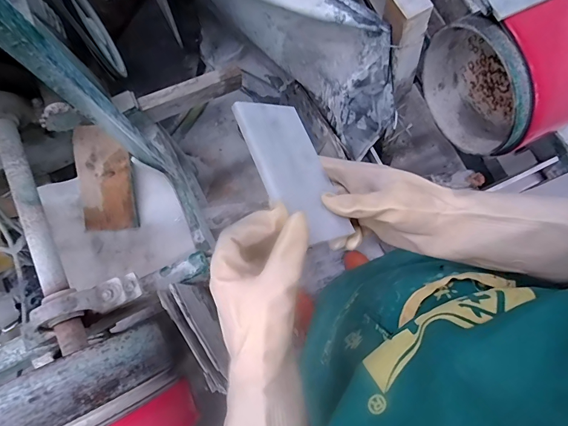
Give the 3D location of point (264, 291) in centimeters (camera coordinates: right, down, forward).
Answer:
(-1.5, 6.1, 26.7)

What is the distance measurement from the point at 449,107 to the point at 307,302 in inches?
28.70

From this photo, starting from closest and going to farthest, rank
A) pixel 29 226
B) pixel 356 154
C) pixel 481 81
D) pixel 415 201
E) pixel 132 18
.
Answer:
pixel 415 201 → pixel 29 226 → pixel 481 81 → pixel 356 154 → pixel 132 18

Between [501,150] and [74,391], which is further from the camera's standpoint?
[501,150]

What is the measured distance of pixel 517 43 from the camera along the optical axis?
0.540 meters

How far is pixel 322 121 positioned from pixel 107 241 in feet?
2.330

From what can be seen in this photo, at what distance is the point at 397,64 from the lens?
69.1 centimetres

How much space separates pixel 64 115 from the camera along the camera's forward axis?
0.692m

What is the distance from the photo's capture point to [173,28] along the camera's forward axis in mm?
1346

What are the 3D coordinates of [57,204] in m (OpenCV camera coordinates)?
(-0.538, -0.019, 0.846)

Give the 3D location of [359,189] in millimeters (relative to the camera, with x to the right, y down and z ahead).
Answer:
(75, -24, 341)

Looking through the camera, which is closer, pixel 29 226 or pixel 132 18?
pixel 29 226

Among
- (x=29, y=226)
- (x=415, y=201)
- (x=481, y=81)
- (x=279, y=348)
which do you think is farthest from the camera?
(x=481, y=81)

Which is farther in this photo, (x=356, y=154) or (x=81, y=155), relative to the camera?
(x=356, y=154)

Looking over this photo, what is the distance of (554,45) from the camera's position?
0.511 metres

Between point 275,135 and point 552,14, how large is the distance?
1.718 ft

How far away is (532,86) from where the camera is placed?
0.552 meters

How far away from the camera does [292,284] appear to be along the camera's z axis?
0.877 ft

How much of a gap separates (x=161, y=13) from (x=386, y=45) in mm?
1076

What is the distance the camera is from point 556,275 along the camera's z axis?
0.297 meters

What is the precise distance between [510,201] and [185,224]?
712 mm

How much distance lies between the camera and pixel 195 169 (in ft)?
4.261

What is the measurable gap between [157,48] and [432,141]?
3.746ft
